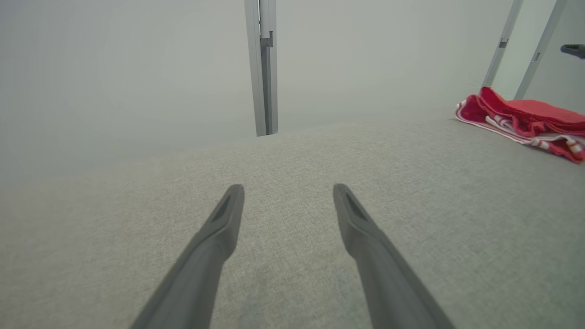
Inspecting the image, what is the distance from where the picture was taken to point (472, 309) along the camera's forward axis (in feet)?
0.382

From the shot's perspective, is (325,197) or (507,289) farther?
(325,197)

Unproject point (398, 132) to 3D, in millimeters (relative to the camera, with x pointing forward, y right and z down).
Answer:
(332, 157, -64)

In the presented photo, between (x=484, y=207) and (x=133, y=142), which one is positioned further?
(x=133, y=142)

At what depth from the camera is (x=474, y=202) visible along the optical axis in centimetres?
18.9

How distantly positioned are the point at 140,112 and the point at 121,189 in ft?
1.160

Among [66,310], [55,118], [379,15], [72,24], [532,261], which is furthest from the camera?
[379,15]

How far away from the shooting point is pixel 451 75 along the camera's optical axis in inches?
32.37

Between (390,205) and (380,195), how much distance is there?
0.013m

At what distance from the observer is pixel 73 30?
14.64 inches

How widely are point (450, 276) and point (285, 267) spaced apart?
100 mm

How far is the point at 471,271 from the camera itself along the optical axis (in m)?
0.135

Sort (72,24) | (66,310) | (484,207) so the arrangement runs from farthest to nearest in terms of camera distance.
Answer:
(72,24)
(484,207)
(66,310)

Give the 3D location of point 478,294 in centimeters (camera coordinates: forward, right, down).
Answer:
(12.3, 10.6, 6.8)

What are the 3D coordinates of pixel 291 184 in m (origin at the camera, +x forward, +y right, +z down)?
(0.211, -0.001, 0.009)

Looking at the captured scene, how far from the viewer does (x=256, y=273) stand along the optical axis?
0.439 feet

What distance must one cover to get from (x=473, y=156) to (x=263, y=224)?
26.3 cm

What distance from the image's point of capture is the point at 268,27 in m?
0.517

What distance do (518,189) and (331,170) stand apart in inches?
7.05

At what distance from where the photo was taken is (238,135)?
0.606 metres

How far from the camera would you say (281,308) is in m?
0.117

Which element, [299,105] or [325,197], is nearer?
[325,197]

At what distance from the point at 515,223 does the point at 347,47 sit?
1.943 feet
